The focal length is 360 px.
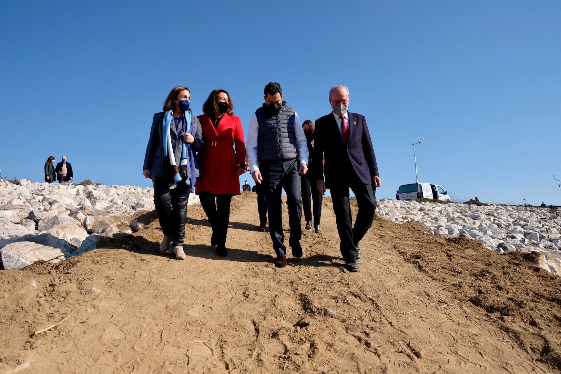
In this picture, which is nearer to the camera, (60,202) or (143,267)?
(143,267)

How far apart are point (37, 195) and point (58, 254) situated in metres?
5.69

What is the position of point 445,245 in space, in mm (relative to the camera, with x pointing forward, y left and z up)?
(6014, -2731, -961)

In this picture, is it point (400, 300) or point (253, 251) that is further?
point (253, 251)

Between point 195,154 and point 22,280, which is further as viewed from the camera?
point 195,154

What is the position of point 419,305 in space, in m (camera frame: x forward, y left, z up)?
(3.29, -1.26, -1.08)

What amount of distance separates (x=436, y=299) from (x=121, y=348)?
2.78 m

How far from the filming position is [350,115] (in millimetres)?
4438

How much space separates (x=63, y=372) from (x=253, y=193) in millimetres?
11399

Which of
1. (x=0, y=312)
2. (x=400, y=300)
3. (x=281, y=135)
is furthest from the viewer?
(x=281, y=135)

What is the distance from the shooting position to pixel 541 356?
2.49 m

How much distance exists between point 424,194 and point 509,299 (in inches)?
812

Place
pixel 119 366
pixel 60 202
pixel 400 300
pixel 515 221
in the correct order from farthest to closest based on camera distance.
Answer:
1. pixel 515 221
2. pixel 60 202
3. pixel 400 300
4. pixel 119 366

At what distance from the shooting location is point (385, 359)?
242 cm

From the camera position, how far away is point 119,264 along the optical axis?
3.79 metres

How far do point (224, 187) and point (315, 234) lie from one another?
2.67 m

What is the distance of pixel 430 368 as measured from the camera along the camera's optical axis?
2.33 m

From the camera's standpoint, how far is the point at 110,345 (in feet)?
8.06

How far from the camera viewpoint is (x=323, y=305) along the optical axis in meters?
3.21

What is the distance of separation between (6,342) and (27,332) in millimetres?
133

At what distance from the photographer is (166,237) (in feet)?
14.5

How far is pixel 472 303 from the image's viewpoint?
133 inches

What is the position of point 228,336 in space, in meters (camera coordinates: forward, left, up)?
(2.68, 0.39, -1.11)
